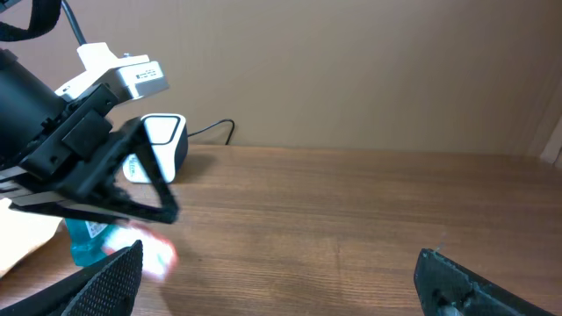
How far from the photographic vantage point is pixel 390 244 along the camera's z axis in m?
0.362

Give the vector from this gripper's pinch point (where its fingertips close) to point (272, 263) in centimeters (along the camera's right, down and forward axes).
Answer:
(-0.6, 9.0, 23.8)

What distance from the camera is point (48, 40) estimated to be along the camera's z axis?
0.567 meters

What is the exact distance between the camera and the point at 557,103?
569 millimetres

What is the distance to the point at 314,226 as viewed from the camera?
1.286 feet

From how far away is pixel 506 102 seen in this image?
1.882 ft

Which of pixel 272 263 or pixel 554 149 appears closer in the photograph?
pixel 272 263

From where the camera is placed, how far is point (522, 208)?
1.440 feet

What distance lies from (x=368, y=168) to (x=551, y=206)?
28.1 cm

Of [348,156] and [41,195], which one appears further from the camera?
[348,156]

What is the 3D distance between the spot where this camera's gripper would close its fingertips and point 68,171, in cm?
13.2

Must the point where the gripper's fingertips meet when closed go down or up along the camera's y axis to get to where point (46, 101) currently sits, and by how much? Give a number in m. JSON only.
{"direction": "up", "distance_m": 0.067}

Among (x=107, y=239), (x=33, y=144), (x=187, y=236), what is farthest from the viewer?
(x=187, y=236)

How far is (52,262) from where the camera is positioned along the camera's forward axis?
328 millimetres

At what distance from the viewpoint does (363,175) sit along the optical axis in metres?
0.525

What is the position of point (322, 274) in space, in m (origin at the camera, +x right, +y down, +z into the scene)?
(0.050, 0.132, 0.319)

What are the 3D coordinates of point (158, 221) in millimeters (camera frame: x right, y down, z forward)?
(-84, 45, 199)

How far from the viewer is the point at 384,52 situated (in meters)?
0.546

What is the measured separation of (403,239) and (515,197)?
0.251m

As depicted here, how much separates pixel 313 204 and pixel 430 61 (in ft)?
1.215

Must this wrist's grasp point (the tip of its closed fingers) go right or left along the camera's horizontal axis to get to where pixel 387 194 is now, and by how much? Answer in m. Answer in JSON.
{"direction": "right", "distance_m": 0.181}

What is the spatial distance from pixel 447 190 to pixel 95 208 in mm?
509

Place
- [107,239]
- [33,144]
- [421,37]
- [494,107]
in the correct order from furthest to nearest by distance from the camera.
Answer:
[494,107], [421,37], [107,239], [33,144]

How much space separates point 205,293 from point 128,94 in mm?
210

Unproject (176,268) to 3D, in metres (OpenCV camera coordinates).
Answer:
(-0.116, 0.127, 0.323)

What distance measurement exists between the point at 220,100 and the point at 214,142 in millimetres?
100

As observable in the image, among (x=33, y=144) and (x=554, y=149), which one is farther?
(x=554, y=149)
